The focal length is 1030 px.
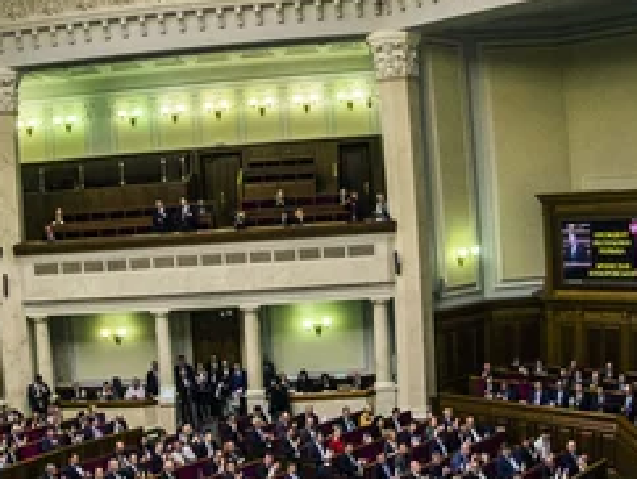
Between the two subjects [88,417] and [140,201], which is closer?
[88,417]

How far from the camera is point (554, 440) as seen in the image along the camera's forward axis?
1803cm

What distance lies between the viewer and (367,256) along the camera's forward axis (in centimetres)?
2087

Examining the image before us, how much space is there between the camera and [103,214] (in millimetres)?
24259

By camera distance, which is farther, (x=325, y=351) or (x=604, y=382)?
(x=325, y=351)

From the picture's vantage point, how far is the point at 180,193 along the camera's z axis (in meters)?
24.3

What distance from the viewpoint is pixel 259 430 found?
17.7 metres

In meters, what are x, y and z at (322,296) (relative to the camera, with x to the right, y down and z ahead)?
(0.05, 1.16, 21.19)

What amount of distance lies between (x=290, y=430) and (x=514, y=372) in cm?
547

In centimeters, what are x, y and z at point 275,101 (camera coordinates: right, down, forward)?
(-108, -335, 2490)

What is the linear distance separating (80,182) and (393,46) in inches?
359

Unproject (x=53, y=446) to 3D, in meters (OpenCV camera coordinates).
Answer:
(-4.65, 3.62, 17.70)

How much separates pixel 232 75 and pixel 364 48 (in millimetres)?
3310

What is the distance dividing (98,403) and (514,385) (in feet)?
28.0

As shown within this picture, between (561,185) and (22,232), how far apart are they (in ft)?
38.5

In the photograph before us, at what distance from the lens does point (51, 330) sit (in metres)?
24.3

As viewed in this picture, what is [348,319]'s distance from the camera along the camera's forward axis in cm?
2374

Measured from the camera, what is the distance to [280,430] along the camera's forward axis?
17577mm

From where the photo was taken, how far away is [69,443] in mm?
17921

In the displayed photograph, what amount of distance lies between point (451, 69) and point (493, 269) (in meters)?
4.31
